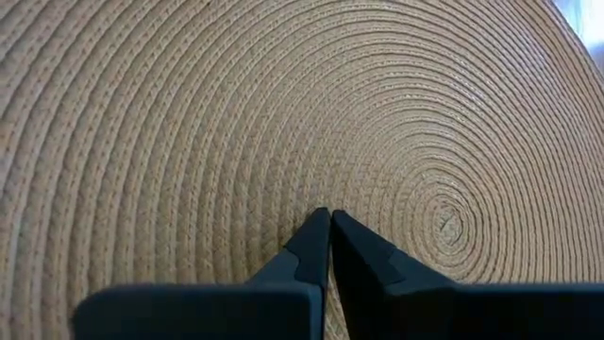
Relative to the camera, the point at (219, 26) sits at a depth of 95 mm.
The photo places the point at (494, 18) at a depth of 144 mm.
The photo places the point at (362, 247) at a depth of 75 mm.
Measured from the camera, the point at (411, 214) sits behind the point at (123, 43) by 32 mm.
